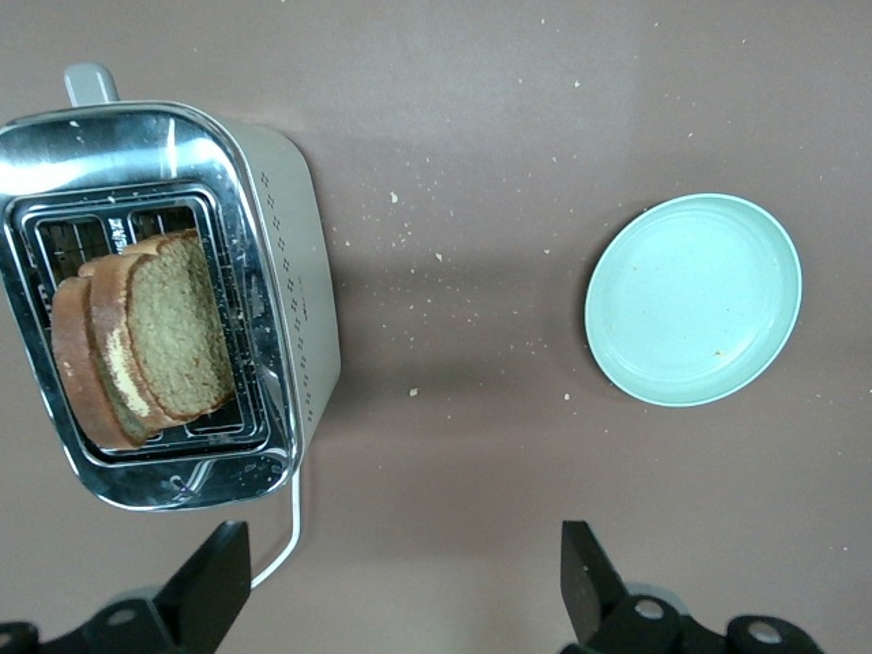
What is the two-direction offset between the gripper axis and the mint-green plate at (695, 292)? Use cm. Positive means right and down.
[24.9, -7.1]

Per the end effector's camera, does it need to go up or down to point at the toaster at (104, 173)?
up

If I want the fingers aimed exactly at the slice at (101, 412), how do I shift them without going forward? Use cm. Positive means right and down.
[-16.8, -1.1]

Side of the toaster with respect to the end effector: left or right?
left

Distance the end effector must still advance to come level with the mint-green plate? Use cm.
33.7

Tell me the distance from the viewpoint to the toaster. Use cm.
28.0

